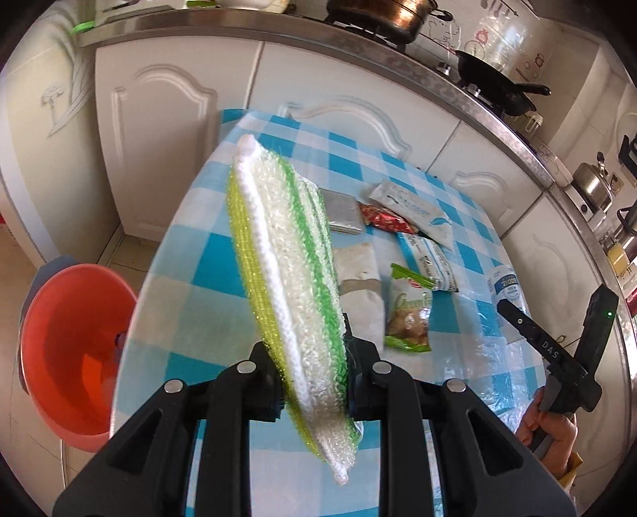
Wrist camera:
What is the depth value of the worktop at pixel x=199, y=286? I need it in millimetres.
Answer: About 175 mm.
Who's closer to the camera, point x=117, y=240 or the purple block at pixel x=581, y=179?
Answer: I can't answer that: there isn't a purple block in the photo.
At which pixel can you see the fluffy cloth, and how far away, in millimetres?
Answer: x=291, y=294, 78 mm
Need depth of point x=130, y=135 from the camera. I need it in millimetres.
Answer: I'd estimate 395 mm.
